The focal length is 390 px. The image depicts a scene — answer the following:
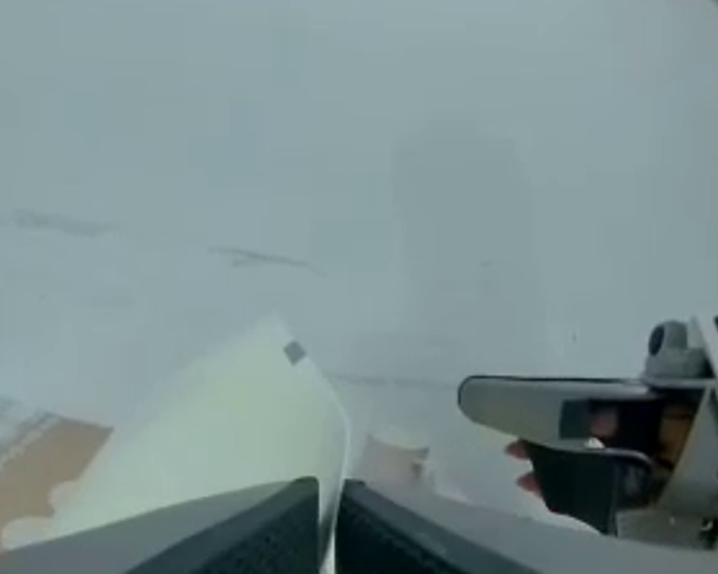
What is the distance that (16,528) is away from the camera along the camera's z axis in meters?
0.231

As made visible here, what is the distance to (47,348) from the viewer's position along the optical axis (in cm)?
46.1

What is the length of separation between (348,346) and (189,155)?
14.20 inches

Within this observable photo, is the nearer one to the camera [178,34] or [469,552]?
[469,552]

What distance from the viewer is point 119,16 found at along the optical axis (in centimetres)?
47.2

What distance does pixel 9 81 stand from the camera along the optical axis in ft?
1.421

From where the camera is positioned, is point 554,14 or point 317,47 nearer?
point 317,47

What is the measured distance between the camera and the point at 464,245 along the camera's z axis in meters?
0.602

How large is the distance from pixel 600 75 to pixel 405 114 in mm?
453

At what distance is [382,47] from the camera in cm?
56.8

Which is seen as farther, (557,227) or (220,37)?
(557,227)

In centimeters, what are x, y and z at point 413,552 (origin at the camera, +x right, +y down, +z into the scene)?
(1.2, 5.6, 7.3)

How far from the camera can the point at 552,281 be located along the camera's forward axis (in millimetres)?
643

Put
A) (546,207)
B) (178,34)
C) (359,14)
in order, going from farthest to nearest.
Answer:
(546,207), (359,14), (178,34)

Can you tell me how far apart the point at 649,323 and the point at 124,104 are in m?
1.020

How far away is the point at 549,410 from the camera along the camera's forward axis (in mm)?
184

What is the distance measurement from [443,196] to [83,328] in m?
0.574

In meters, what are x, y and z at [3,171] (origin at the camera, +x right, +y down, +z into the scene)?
(-0.533, -0.182, 0.439)

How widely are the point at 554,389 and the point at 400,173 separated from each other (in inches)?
17.80

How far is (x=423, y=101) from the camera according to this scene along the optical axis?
0.584 metres

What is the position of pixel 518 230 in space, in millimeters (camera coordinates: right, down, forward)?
(265, -94, 625)

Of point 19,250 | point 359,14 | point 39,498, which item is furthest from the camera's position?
point 359,14

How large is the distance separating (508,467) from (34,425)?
0.753 m
